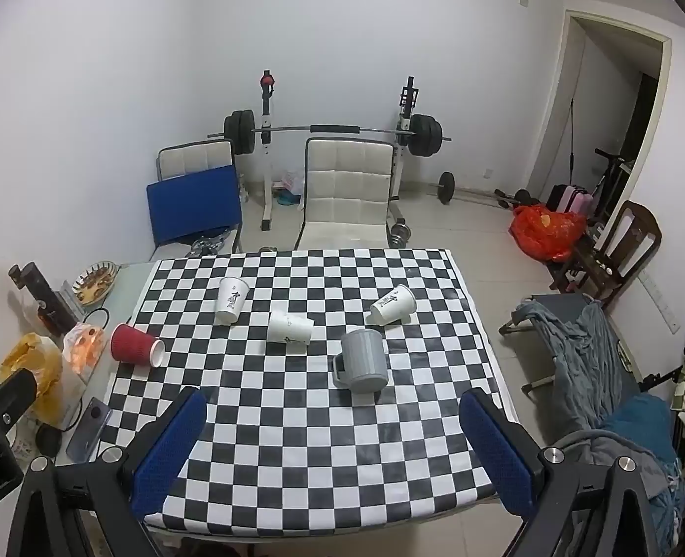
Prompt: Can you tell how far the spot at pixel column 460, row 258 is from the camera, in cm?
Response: From the lens, the spot at pixel column 460, row 258 is about 208.4 centimetres away.

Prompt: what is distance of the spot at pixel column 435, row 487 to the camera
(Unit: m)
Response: The spot at pixel column 435, row 487 appears at a camera distance of 0.434 metres.

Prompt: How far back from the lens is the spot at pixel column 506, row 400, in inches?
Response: Seen from the camera, the spot at pixel column 506, row 400 lies at a depth of 22.1 inches.

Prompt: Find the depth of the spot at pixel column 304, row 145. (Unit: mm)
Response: The estimated depth of the spot at pixel column 304, row 145 from the camera is 2250 millimetres.

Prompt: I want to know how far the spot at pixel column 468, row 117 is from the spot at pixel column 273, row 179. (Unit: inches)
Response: The actual distance between the spot at pixel column 468, row 117 and the spot at pixel column 273, row 179 is close to 69.7 inches.

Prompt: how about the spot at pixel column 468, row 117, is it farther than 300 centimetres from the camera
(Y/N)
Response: N

